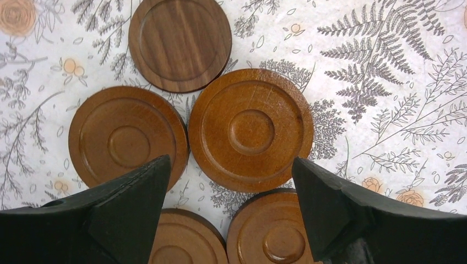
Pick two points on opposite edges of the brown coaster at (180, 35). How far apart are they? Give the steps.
Real size: about 8.8 cm
Edges: (129, 46), (231, 46)
Size in the image = 231 - 129 = 102 px
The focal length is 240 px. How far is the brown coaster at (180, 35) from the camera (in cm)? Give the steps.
Depth = focal length * real size / size in the image = 240 * 8.8 / 102 = 20.7 cm
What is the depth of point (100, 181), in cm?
21.9
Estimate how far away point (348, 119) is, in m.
0.212
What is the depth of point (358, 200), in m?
0.080
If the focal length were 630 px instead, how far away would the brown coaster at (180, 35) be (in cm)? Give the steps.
Depth = focal length * real size / size in the image = 630 * 8.8 / 102 = 54.4 cm
